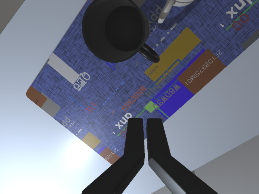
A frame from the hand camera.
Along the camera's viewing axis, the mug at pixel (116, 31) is thirty-six centimetres out.
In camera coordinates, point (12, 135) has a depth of fifty centimetres.
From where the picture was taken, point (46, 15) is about thirty-eight centimetres away.
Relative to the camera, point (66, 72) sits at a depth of forty-one centimetres.
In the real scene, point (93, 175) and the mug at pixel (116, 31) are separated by thirty-seven centimetres, point to point.
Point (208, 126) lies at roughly forty-one centimetres from the camera.
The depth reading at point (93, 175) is fifty centimetres.
